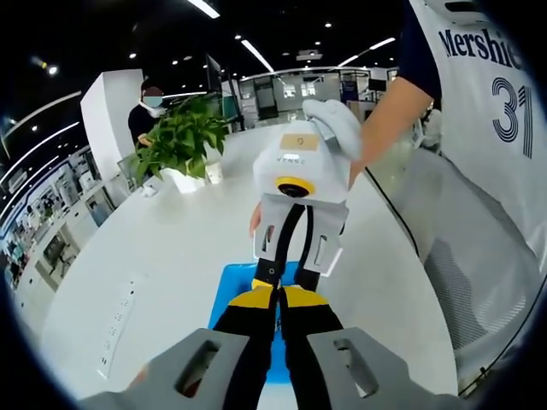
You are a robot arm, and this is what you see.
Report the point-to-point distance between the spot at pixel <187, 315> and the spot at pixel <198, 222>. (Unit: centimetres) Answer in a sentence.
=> It comes to 27.4 cm.
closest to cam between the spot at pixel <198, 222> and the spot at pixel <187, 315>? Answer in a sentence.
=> The nearer one is the spot at pixel <187, 315>.
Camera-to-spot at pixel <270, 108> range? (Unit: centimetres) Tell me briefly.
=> Looks like 526.3 cm.
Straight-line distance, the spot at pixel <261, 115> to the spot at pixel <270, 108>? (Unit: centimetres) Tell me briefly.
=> ~41.2 cm
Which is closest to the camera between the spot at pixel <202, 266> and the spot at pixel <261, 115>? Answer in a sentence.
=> The spot at pixel <202, 266> is the nearer one.
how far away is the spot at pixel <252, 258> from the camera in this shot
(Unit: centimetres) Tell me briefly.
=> Roughly 33.2 cm.
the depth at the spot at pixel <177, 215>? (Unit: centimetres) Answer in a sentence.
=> It's roughly 51.6 cm from the lens.
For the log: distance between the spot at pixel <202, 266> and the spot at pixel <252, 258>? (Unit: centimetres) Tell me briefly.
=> roughly 10.5 cm
